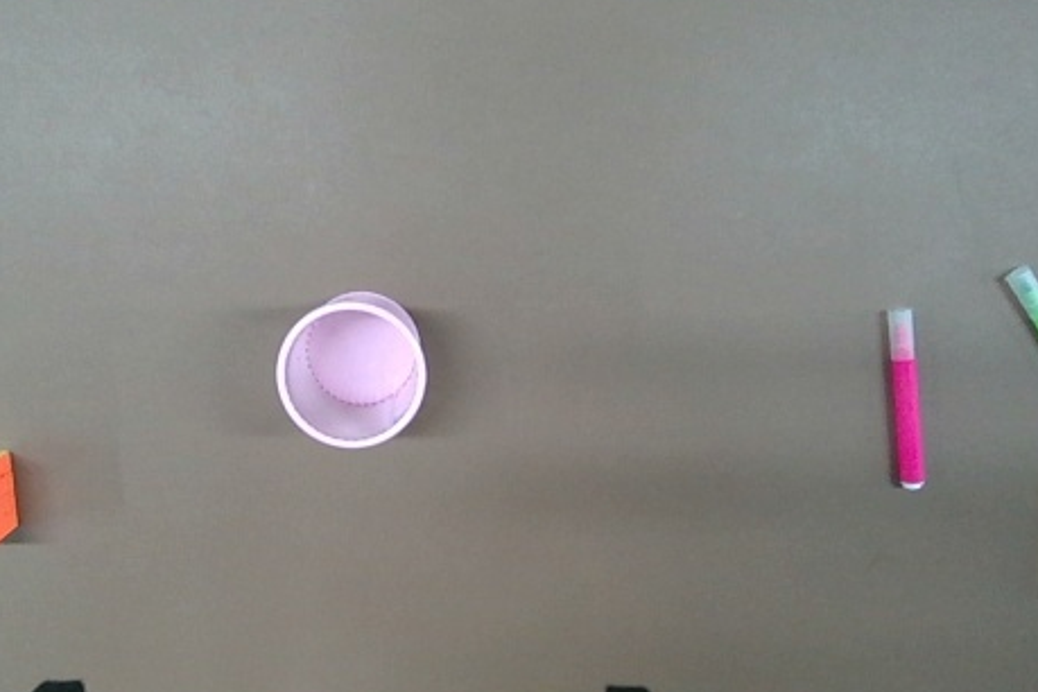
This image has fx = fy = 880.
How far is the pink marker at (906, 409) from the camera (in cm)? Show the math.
Physical size ≈ 13.1 cm
Opposite edges: (900, 308), (912, 488)
Apparent size = √((912 − 900)² + (488 − 308)²) = 180 px
Distance = focal length × physical size / apparent size = 880 × 13.1 / 180 = 64.0 cm
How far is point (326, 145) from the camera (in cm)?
59.7
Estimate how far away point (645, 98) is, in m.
0.584
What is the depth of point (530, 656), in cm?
67.1
